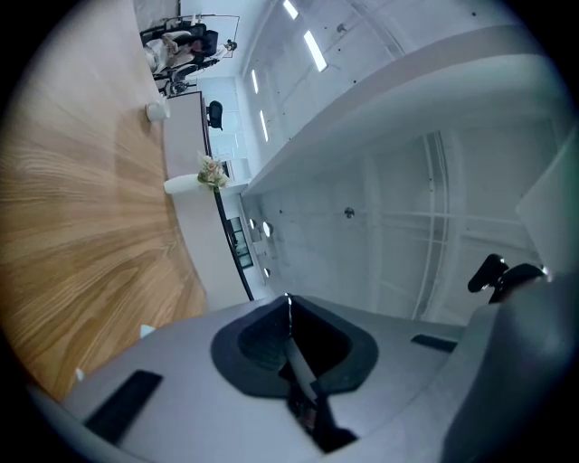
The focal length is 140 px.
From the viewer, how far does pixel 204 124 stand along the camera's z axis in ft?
1.988

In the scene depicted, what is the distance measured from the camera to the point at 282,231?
220.47 inches

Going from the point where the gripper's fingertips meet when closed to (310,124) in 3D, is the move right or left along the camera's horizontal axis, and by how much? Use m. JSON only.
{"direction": "right", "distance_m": 0.246}

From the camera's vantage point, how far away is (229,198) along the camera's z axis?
613.8 cm

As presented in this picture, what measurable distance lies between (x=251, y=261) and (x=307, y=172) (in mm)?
6286

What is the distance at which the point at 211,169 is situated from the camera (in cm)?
55.0

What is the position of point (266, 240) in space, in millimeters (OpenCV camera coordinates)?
(-1147, 579, 6584)

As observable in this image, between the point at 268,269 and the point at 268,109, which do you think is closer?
the point at 268,109

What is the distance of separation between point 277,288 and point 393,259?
19.315ft

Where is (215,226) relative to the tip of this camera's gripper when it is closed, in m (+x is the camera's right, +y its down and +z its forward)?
(-0.432, -0.069, 0.615)

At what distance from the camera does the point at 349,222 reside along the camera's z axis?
3.113m

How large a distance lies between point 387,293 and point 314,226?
9.123ft

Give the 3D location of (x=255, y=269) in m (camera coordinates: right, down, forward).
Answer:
(-1.993, 2.322, 7.620)

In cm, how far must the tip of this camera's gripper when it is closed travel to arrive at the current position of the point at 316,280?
538.6

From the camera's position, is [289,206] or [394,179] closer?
[394,179]

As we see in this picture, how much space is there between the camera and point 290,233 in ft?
17.274

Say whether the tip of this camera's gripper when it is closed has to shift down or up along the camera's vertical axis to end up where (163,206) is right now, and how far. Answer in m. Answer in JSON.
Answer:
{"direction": "up", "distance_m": 0.153}

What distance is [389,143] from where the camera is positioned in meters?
1.602

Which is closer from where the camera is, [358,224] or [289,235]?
[358,224]

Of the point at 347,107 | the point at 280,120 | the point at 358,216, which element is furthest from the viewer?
the point at 280,120

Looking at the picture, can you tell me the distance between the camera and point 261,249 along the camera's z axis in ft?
22.725

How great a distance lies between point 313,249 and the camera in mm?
4639

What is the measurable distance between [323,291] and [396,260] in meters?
3.192

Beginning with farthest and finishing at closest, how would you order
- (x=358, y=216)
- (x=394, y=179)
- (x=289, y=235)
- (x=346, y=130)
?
(x=289, y=235) > (x=358, y=216) > (x=394, y=179) > (x=346, y=130)

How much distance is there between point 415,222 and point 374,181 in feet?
3.504

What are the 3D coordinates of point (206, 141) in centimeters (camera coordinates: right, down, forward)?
(-48.1, -50.9, 63.8)

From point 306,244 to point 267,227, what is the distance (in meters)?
1.673
